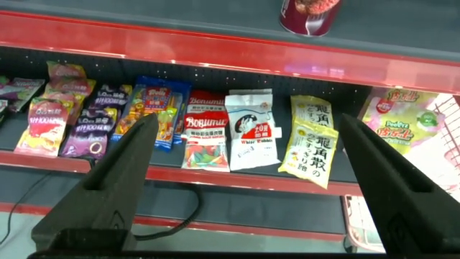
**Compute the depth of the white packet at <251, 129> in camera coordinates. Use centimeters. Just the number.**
66.0

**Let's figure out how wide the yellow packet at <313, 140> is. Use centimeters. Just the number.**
12.4

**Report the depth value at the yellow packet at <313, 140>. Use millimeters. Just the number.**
683

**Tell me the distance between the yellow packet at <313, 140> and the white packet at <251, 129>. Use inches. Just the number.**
7.2

